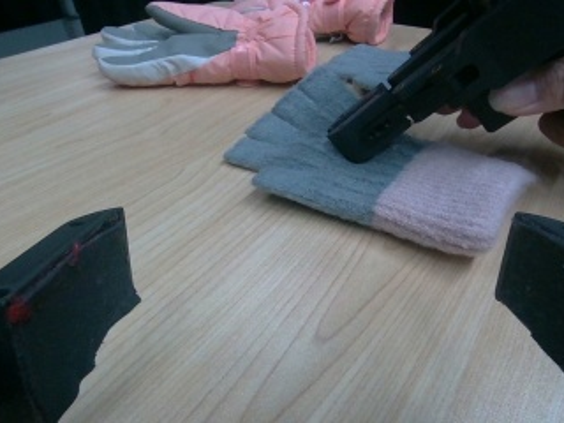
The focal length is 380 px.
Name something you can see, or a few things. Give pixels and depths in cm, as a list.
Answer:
- pink cuff (453, 198): 17.8 cm

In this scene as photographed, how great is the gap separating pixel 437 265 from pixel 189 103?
232 mm

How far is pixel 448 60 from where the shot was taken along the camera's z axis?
0.550 ft

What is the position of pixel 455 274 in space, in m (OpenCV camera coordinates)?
(0.075, 0.027, 0.166)

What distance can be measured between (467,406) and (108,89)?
35.4cm

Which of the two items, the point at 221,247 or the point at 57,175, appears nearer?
the point at 221,247

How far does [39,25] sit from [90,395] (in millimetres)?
1705

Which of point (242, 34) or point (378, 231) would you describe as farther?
point (242, 34)

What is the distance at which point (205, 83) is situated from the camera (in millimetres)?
342

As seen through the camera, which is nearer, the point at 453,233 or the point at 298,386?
the point at 298,386

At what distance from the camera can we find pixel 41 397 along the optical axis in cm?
6.4

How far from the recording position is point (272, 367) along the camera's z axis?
134 mm

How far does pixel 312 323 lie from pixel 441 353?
0.05m

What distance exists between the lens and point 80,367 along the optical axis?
7.5 centimetres

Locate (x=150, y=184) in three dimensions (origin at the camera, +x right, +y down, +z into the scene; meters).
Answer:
(-0.077, -0.016, 0.223)

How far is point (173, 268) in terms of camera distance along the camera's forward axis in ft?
0.56

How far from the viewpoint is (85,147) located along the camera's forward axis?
0.853ft

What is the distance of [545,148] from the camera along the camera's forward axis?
0.801ft
